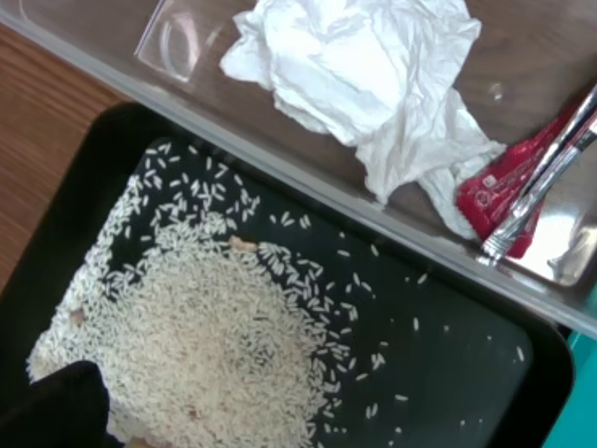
<question>Which side of the fingers is the white rice grains at (x=213, y=337) on, and how far over?
A: right: 3 in B: left: 3 in</question>
<answer>B</answer>
<question>How far is the shallow black tray at (x=470, y=384) in front of your fingers, counting only the gripper's forward direction?
A: 5 in B: 11 in</question>
<answer>A</answer>
<question>Which direction along the image's vertical axis must the gripper shift to point at the crumpled white paper tissue at (x=344, y=47)?
A: down B: up</question>
<answer>B</answer>
<question>Could you work out how far sideways the hand has to go to line up with the shallow black tray at (x=470, y=384)?
A: left: 2 in B: right: 2 in</question>
<answer>B</answer>
<question>How far is it, along the gripper's heading, from the fingertips to the crumpled white paper tissue at (x=344, y=47)?
A: 2 in B: 15 in C: 8 in D: 4 in</question>
<answer>C</answer>
